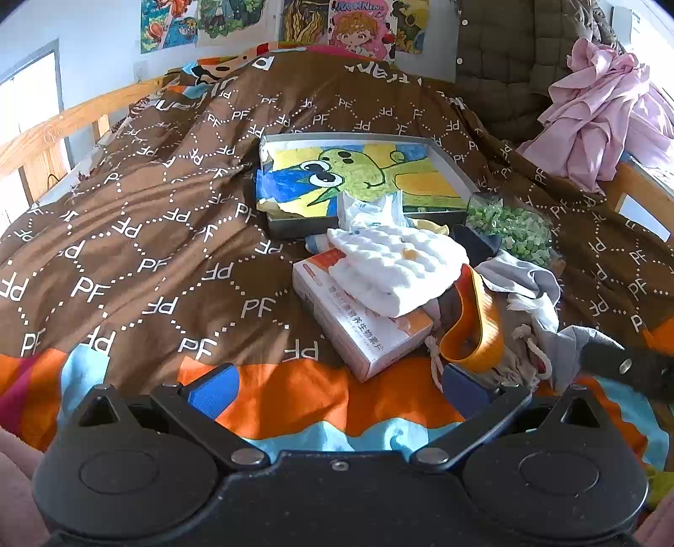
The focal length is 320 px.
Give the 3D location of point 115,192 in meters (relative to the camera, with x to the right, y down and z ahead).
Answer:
(-0.281, -0.123, 0.303)

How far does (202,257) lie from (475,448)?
1.145 ft

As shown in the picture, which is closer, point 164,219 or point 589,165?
point 164,219

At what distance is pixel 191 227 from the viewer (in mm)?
359

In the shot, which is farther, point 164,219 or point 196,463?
point 164,219

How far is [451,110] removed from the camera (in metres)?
0.653

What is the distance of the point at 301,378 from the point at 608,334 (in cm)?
37.9

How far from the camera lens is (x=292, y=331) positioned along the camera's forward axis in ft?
0.958

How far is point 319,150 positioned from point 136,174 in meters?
0.351

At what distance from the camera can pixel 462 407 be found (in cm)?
11.5

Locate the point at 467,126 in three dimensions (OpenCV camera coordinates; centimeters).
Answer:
(30.9, -40.3, 65.0)

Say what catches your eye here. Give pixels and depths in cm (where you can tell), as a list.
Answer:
- shallow grey tray [295, 227]: 39.8 cm
- folded white cloth [396, 269]: 26.3 cm
- orange band [476, 332]

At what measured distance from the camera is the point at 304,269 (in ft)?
1.015

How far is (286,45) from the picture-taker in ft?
2.862

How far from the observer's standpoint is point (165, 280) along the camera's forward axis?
0.955ft

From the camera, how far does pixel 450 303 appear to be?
288 millimetres

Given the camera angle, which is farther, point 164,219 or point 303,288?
point 164,219

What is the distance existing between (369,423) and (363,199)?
36.0 cm
